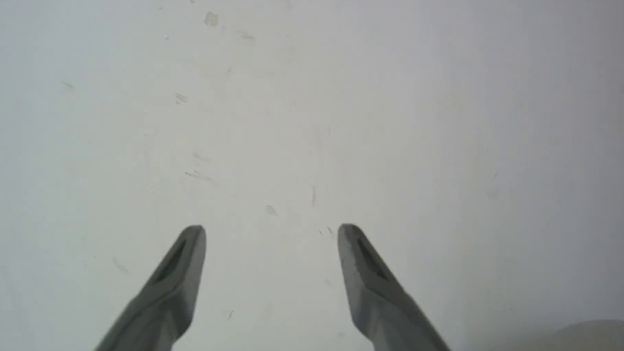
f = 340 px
what depth is the spot at (218,40) at

~381 millimetres

Camera distance of the spot at (251,34)?

~392 millimetres

For this image, is the spot at (480,75) less than 300 millimetres away from the camera?

no

Which sits in front relative to the camera, the spot at (552,154) or the spot at (27,118)?

the spot at (27,118)

Tell me the distance from the viewpoint to the spot at (531,176).

~578 millimetres

Tell me the distance from the viewpoint to the spot at (587,292).

~663 millimetres

Measure the straight-line distance from the spot at (251,34) to the spot at (218,40).

~39 millimetres

